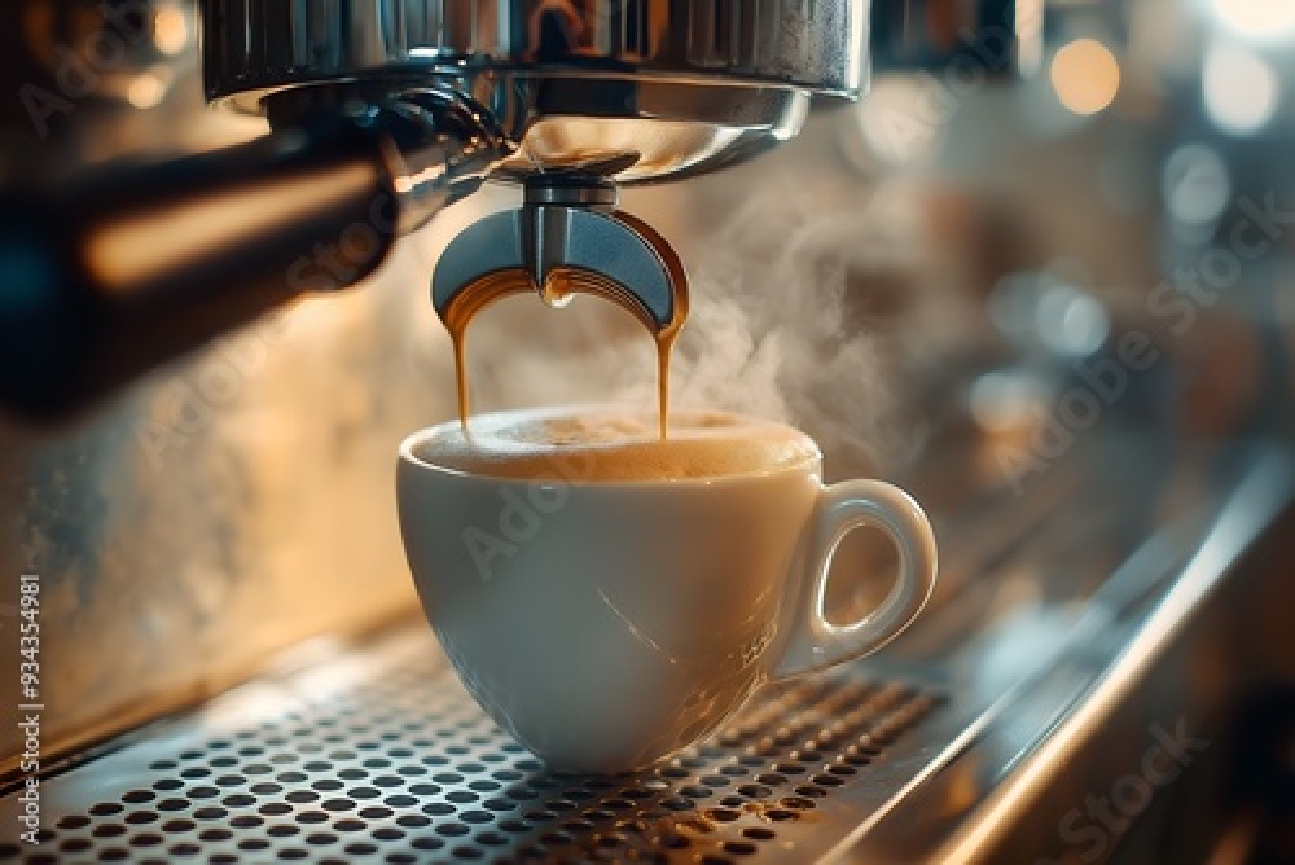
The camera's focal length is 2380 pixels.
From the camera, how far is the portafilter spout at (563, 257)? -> 16.5 in
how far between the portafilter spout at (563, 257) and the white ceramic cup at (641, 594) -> 2.4 in
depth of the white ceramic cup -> 16.7 in
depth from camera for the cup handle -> 17.7 in
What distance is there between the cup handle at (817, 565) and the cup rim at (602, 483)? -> 2.0 in
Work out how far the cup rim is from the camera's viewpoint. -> 16.6 in
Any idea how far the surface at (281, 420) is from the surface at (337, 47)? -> 6.1 in
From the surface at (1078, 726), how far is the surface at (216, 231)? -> 8.3 in
